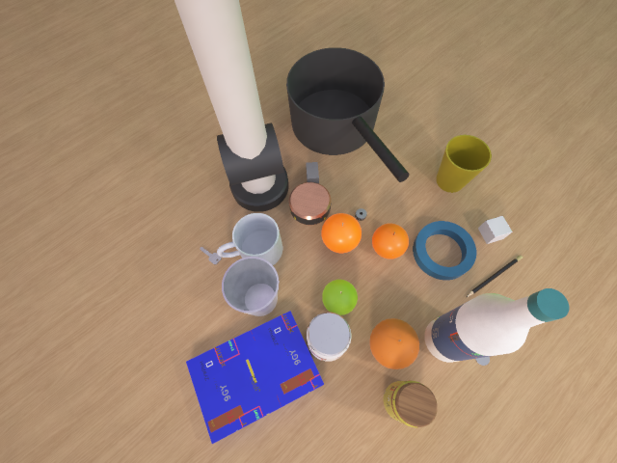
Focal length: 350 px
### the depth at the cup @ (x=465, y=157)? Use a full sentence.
Seen from the camera, the cup @ (x=465, y=157) lies at a depth of 0.708 m.

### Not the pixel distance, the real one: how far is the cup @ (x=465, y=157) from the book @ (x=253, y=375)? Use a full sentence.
The vector from the cup @ (x=465, y=157) to the book @ (x=253, y=375) has a length of 0.583 m.

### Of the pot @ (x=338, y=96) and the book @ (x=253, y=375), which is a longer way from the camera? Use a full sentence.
Of the two, the pot @ (x=338, y=96) and the book @ (x=253, y=375), the farther is the pot.

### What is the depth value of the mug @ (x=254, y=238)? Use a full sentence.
The camera sees the mug @ (x=254, y=238) at a depth of 0.692 m.

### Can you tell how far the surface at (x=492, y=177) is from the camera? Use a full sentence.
The surface at (x=492, y=177) has a depth from the camera of 0.742 m.

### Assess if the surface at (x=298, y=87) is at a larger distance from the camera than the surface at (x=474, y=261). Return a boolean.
True

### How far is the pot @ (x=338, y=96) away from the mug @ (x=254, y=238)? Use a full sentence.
The distance of the pot @ (x=338, y=96) from the mug @ (x=254, y=238) is about 0.410 m.

